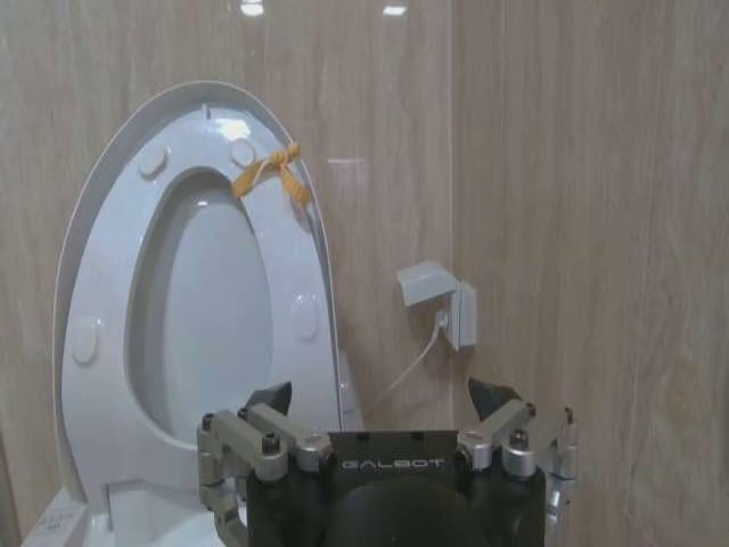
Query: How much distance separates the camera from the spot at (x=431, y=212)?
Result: 0.859 meters.
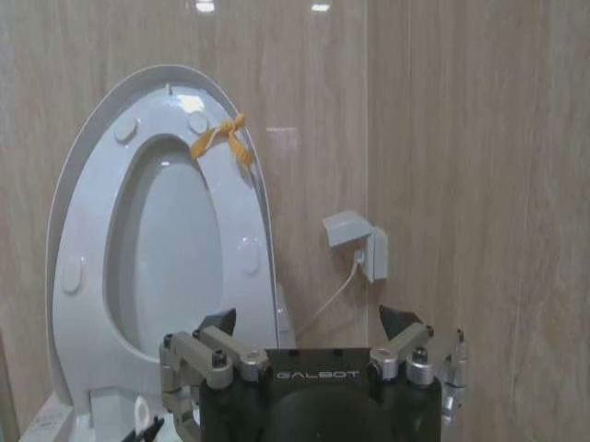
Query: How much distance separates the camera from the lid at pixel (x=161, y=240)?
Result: 0.564 meters.
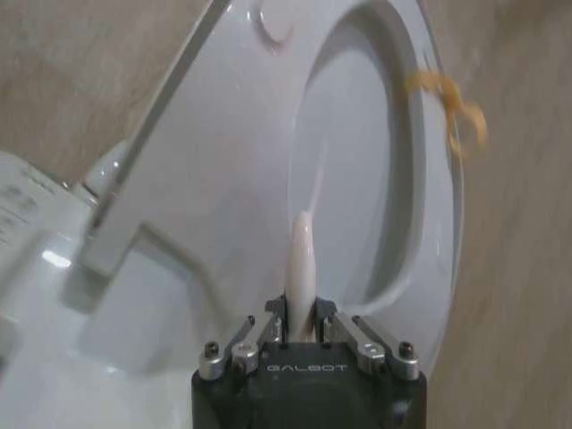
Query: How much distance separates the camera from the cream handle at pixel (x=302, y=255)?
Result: 0.187 meters.
